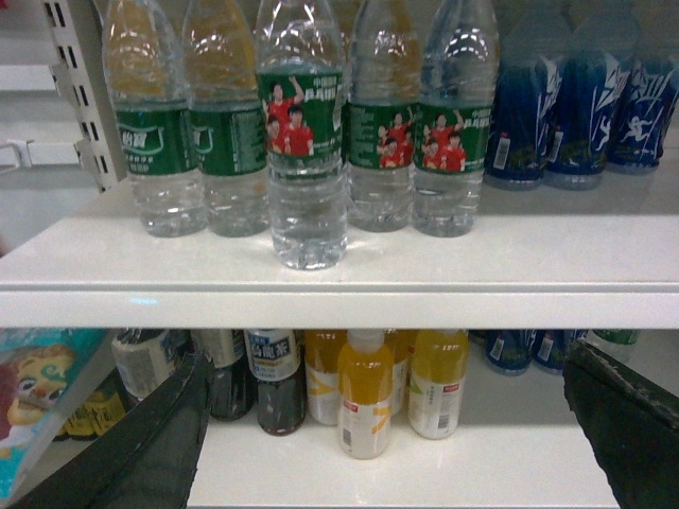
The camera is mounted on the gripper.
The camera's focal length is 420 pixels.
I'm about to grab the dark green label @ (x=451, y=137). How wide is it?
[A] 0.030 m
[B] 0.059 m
[B] 0.059 m
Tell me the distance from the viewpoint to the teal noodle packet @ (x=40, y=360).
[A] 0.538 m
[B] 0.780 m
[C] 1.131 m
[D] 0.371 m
[A] 0.538 m
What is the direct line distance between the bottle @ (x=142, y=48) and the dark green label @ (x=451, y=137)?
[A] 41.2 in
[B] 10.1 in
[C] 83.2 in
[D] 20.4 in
[B] 10.1 in
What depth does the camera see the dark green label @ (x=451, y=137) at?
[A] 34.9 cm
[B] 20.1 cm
[A] 34.9 cm
